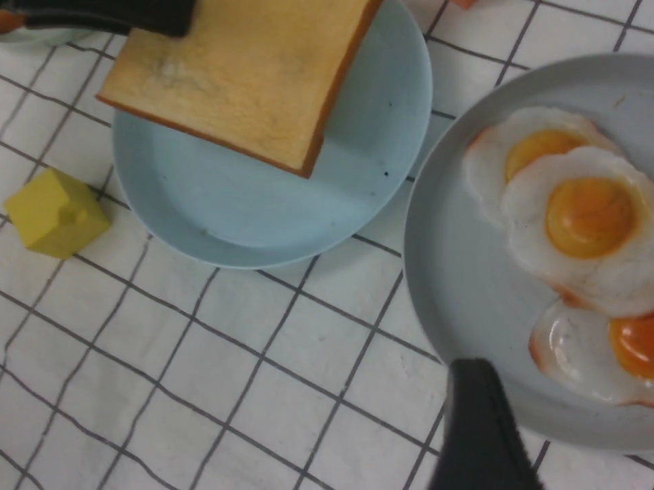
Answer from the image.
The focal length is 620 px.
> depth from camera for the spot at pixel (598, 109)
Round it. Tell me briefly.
0.31 meters, roughly.
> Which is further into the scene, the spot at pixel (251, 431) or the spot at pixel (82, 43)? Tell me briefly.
The spot at pixel (82, 43), I'd say.
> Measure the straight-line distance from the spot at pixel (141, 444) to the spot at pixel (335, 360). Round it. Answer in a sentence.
It comes to 0.12 meters.
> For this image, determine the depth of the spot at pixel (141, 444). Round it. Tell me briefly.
Roughly 0.34 meters from the viewpoint.
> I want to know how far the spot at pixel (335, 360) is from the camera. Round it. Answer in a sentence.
It's roughly 0.32 meters from the lens.
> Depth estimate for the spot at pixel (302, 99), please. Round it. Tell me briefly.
Somewhere near 0.31 meters.
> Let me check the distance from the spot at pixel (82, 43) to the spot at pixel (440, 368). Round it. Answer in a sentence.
I get 0.32 meters.
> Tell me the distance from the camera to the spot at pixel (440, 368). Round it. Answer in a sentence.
It's roughly 0.30 meters from the lens.
